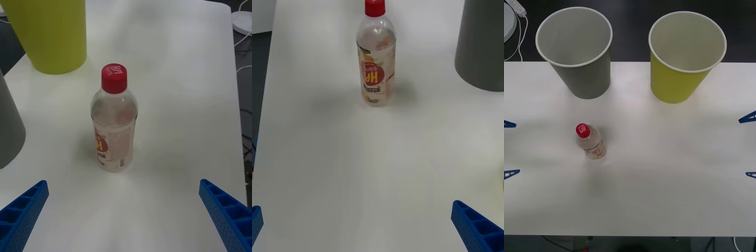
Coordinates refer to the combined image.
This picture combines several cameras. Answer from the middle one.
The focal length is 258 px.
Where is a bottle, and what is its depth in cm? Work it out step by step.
Position in the image: (375, 59)
Endpoints: (358, 49), (395, 49)
Apparent size = 395 - 358 = 37 px
Physical size ≈ 6.0 cm
Depth = focal length × physical size / apparent size = 258 × 6.0 / 37 = 41.8 cm
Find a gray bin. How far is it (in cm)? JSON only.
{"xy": [491, 11], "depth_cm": 41.5}
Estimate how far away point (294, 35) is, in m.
0.65
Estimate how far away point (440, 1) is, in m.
0.70
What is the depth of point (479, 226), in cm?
13.9
